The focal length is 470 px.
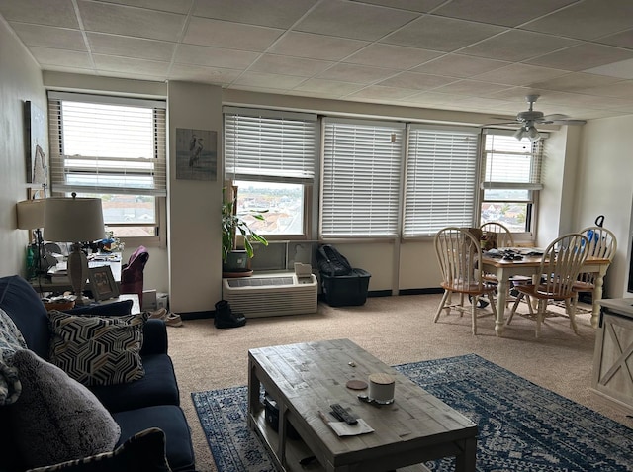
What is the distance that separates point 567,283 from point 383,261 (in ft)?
7.18

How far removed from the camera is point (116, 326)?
2.26 m

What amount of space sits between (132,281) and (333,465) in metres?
3.03

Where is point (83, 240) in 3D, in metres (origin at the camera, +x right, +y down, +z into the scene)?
(-1.36, 0.03, 2.72)

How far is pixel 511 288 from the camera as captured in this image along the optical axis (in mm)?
5105

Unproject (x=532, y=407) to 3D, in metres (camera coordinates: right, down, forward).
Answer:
(1.38, 1.09, 2.99)

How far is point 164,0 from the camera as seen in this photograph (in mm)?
2535

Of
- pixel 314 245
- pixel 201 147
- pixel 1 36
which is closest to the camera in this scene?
pixel 1 36

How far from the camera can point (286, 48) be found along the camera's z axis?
134 inches

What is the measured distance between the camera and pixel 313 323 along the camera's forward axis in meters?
4.78

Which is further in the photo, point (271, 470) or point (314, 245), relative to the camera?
point (314, 245)

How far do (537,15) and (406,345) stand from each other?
8.88ft

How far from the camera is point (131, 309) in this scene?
2688 mm

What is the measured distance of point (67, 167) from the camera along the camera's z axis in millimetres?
4691

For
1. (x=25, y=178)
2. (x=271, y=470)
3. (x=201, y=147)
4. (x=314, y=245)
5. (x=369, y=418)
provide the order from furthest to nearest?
1. (x=314, y=245)
2. (x=201, y=147)
3. (x=25, y=178)
4. (x=271, y=470)
5. (x=369, y=418)

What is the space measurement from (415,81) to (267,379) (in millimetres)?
3136

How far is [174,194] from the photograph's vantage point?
463cm

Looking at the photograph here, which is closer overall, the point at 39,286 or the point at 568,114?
the point at 39,286

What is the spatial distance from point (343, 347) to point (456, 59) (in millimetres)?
2340

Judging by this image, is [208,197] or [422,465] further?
[208,197]

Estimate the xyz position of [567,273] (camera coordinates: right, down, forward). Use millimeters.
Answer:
(2363, 354, 4410)

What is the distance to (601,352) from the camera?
314 centimetres

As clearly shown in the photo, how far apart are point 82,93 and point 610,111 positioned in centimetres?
584
